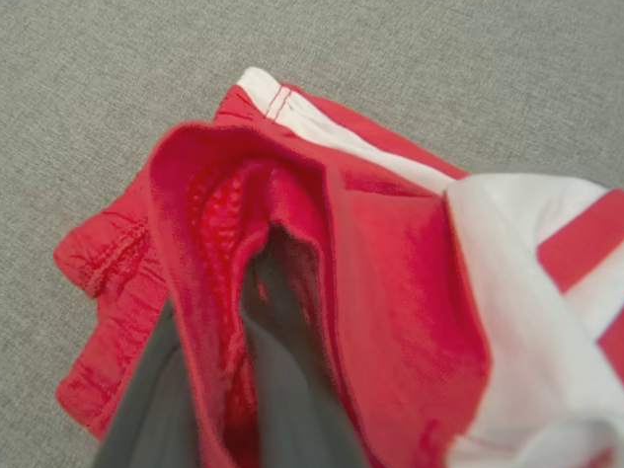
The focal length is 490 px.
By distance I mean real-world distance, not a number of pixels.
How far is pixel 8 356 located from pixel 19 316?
0.046 feet

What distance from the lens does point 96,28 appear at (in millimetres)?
206

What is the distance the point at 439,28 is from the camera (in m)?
0.226

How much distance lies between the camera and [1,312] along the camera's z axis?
159 mm

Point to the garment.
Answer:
(398,273)

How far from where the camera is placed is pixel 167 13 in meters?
0.213

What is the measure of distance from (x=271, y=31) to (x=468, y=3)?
0.305ft

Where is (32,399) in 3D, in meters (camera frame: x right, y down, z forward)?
(-0.093, 0.057, 0.153)

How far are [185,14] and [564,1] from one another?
178 millimetres

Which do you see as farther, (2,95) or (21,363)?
(2,95)

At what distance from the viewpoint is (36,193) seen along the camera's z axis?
0.175 m

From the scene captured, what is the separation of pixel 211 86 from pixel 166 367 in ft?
0.506

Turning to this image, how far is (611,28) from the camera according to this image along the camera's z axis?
242mm

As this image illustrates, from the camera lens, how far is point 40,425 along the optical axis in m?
0.151

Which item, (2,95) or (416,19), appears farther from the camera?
(416,19)

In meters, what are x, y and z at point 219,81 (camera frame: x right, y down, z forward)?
(-0.038, -0.064, 0.200)

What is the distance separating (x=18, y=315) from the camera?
6.28 inches
